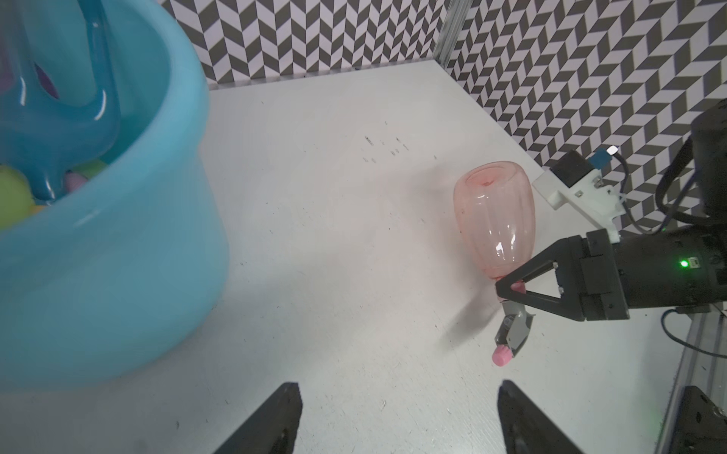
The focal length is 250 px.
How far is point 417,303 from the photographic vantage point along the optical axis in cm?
30.3

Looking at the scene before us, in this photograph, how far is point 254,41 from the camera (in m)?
0.395

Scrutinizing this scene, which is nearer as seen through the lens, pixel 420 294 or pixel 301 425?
pixel 301 425

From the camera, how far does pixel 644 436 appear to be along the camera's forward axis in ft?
0.981

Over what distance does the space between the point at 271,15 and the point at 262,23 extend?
0.057 ft

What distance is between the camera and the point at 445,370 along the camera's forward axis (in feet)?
0.899

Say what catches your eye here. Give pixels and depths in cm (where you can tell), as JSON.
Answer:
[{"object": "translucent pink spray bottle", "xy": [493, 220], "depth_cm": 27.9}, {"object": "blue bucket", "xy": [156, 236]}]

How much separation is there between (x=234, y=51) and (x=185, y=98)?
1.230 feet

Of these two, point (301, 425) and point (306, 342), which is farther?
point (306, 342)

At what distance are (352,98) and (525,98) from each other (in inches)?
14.79

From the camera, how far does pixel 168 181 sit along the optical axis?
0.346 ft

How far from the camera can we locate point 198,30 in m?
0.345

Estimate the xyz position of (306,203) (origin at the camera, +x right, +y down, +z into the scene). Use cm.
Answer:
(-9.1, -3.9, 32.7)

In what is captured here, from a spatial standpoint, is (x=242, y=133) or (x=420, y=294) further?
(x=242, y=133)

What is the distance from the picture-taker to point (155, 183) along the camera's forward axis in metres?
0.097

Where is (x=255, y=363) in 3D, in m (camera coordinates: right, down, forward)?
(-0.111, 0.108, 0.232)

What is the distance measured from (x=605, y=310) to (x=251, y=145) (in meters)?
0.415

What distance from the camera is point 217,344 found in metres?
0.230
